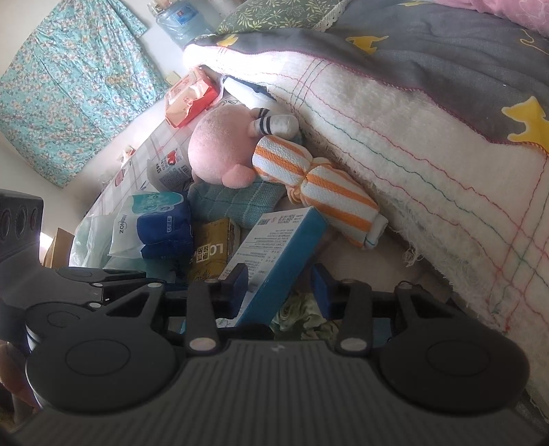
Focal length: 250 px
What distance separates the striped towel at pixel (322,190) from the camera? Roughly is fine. About 7 inches.
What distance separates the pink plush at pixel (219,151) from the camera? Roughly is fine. About 8 inches.
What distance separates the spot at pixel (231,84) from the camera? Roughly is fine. About 15 inches.
